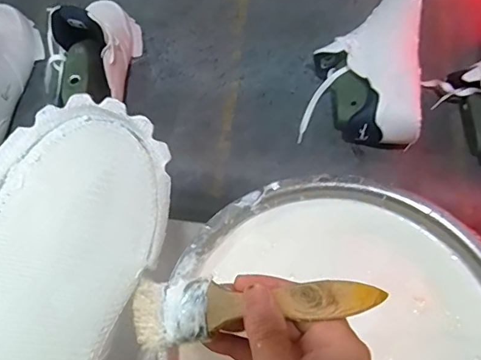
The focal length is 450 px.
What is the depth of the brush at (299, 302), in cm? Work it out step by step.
Opposite edges: (132, 297), (386, 299)
True size across the line of sight ≈ 14.3 cm
Size in the image = √((386 - 132)² + (299 - 297)²) = 254 px
Distance = focal length × true size / size in the image = 450 × 14.3 / 254 = 25.3 cm
